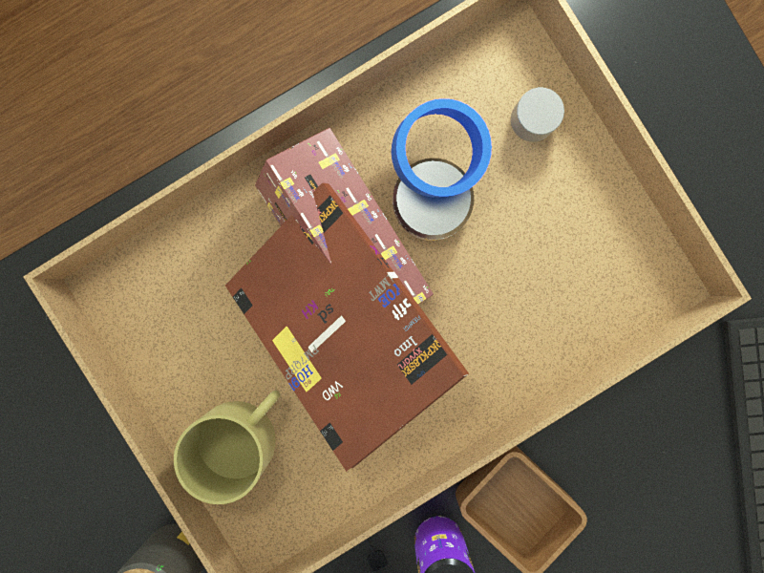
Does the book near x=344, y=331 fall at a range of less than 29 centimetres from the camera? No
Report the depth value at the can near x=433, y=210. 77.7 centimetres
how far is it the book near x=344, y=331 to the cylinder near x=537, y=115 30.1 centimetres
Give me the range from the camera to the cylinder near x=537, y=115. 77.1 centimetres
